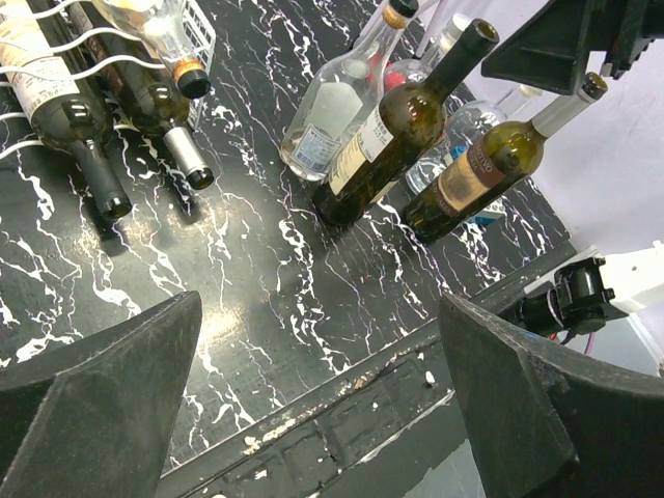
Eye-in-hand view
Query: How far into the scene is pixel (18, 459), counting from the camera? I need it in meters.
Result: 0.062 m
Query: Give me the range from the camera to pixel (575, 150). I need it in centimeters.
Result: 76.1 cm
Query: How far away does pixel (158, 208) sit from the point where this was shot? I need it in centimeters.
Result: 46.4 cm
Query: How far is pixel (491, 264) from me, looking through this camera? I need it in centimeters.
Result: 66.2 cm
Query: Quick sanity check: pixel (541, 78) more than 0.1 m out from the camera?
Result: yep
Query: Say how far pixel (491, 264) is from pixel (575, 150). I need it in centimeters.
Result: 30.8 cm
